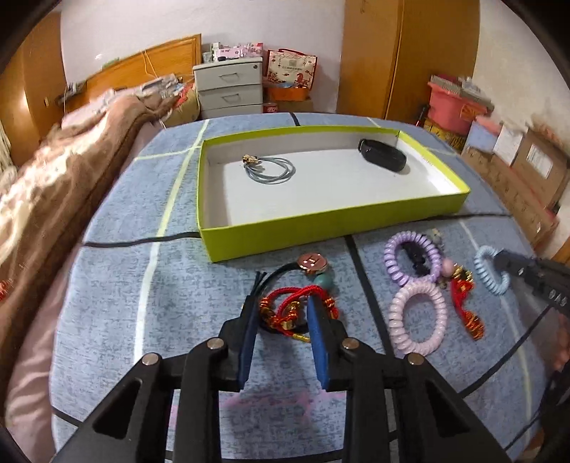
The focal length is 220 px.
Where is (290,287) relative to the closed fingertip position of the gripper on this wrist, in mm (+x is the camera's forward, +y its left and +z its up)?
(12, -6, 7)

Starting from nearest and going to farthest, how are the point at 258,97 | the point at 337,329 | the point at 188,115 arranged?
the point at 337,329
the point at 188,115
the point at 258,97

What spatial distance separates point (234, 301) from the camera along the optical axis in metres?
0.137

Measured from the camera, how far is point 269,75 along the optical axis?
1.193m

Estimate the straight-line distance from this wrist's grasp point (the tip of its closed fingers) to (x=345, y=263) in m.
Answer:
0.057

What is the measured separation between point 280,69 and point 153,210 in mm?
1544

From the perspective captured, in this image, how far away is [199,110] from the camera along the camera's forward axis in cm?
107.2

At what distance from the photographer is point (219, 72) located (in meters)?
0.908

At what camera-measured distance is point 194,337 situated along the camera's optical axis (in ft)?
0.393

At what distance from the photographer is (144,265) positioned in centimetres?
14.8

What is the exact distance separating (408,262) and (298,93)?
1.565 metres

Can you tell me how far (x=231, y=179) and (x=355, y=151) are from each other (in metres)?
0.168

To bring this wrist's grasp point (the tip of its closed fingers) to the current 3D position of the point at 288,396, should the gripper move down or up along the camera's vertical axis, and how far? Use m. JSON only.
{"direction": "down", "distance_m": 0.048}

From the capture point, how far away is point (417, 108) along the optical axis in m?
0.805

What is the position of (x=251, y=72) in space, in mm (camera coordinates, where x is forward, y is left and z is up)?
(942, 170, 969)

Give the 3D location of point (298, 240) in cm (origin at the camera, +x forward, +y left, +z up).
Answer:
(15.8, -1.2, 0.3)

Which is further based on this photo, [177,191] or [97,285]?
[177,191]

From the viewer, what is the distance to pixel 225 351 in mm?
71

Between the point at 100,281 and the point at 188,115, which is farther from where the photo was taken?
the point at 188,115

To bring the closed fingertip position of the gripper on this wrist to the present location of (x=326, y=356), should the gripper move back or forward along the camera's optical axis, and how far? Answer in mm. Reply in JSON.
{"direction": "back", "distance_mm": 60}

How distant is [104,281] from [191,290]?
0.270ft

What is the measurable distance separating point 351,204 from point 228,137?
0.155 meters

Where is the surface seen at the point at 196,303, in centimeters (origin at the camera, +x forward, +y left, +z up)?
(13.4, 5.6, -3.9)

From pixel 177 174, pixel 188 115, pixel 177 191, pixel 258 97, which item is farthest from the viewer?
pixel 258 97

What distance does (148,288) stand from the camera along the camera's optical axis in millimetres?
137

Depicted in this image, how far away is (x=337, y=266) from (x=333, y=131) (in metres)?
0.189

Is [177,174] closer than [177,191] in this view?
No
